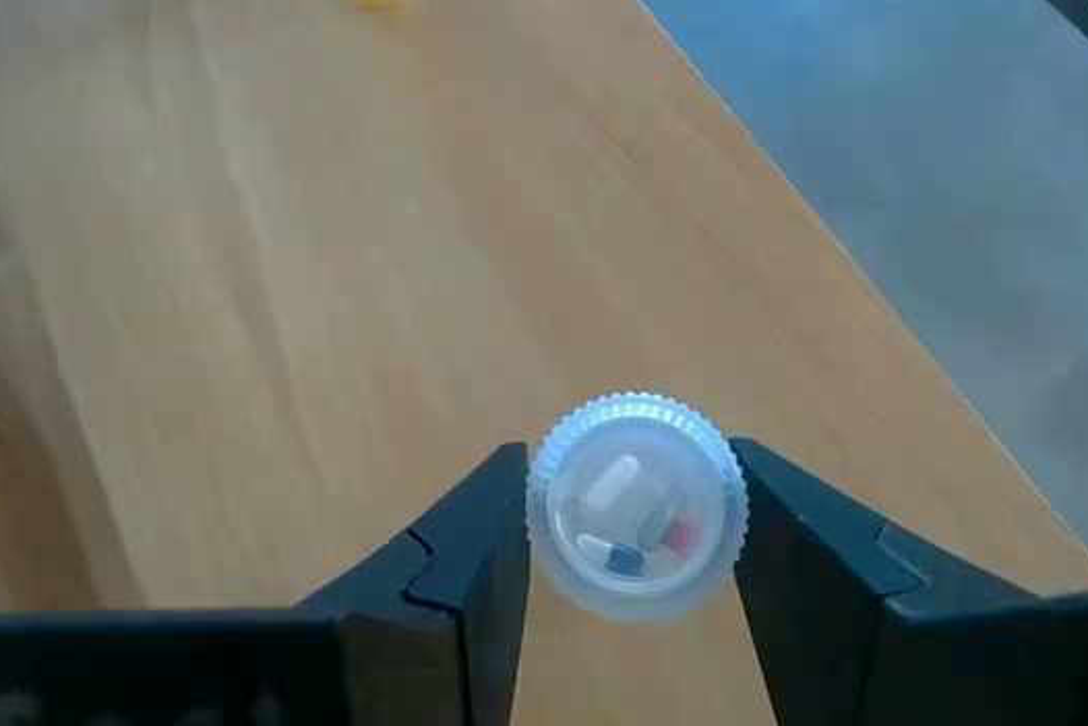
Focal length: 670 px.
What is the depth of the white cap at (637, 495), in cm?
9.1
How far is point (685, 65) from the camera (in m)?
0.194
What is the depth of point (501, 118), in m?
0.192
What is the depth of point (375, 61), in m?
0.201
